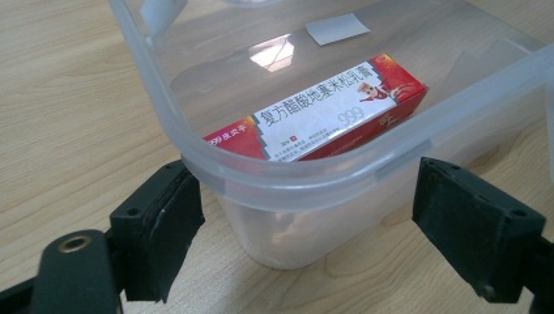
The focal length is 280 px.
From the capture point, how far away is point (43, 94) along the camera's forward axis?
0.710 feet

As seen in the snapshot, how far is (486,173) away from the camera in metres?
0.181

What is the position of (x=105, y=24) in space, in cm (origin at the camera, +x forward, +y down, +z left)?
(26.8, -12.7, 16.4)

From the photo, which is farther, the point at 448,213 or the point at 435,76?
the point at 435,76

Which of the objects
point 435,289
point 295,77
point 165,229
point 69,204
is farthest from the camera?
point 295,77

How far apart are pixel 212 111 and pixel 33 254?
0.432 ft

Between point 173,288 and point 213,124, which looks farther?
point 213,124

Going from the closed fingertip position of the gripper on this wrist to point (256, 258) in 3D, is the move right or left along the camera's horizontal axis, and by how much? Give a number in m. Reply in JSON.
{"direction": "left", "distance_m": 0.020}

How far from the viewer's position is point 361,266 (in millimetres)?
148

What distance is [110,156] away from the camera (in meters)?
0.185

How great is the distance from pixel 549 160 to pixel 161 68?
290 millimetres

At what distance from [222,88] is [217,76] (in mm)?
15

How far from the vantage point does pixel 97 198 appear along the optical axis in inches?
6.65

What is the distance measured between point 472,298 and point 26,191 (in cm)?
25.6

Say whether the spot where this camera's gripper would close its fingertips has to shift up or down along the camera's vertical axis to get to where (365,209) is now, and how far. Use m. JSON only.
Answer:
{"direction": "down", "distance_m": 0.022}

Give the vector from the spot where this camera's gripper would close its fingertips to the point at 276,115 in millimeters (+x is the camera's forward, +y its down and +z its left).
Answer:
(53, -32, 10)

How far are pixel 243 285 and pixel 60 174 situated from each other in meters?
0.136

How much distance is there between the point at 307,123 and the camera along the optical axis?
164 mm

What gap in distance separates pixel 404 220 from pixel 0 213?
233 mm

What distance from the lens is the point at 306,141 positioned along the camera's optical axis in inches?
6.23

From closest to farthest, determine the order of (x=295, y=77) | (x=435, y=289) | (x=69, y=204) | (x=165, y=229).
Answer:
(x=165, y=229) < (x=435, y=289) < (x=69, y=204) < (x=295, y=77)

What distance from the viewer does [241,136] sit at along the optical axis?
15.9 cm

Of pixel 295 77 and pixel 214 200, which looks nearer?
pixel 214 200

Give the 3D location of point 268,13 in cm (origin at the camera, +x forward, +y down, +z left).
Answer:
(27.6, -14.0, 0.9)

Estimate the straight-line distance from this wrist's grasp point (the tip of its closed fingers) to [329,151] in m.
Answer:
0.057

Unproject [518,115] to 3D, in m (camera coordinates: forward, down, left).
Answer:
(0.206, -0.030, -0.177)

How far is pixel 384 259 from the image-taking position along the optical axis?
150 millimetres
